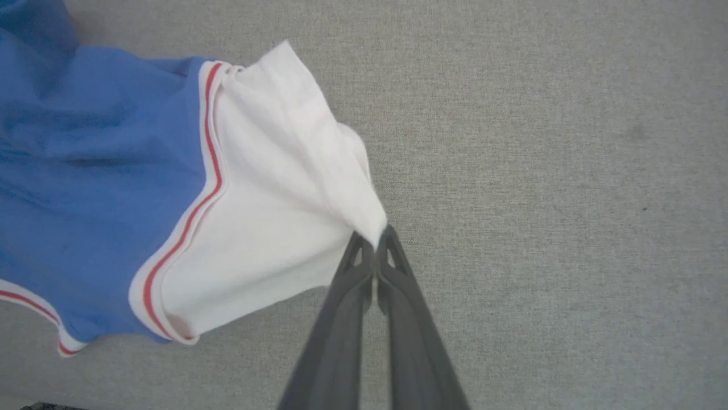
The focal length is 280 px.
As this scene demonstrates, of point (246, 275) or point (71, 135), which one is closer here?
point (246, 275)

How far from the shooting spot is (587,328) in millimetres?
143

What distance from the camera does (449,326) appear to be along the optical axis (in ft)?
0.478

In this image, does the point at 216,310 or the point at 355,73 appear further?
the point at 355,73

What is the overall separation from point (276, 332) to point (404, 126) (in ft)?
0.440

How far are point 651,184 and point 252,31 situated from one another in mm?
256

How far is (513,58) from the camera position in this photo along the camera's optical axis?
0.555 feet

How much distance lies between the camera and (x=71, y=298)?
0.146 metres

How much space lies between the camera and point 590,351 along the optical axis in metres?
0.142

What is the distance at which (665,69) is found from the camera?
0.544ft

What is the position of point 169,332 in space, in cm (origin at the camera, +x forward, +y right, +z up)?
(13.9, -9.8, -6.5)

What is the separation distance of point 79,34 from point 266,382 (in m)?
0.258

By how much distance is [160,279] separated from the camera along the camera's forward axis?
0.138 meters

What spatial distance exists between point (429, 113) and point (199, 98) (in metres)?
0.131

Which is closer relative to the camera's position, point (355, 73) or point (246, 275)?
point (246, 275)

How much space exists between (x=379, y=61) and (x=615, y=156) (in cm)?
14.7

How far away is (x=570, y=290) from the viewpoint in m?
0.146

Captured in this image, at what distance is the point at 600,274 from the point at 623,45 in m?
0.146

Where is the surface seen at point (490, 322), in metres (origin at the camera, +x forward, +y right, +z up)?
(0.145, 0.066, -0.062)

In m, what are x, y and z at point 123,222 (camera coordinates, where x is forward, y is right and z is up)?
(0.152, -0.133, -0.011)

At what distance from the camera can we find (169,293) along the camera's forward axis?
13.7 cm
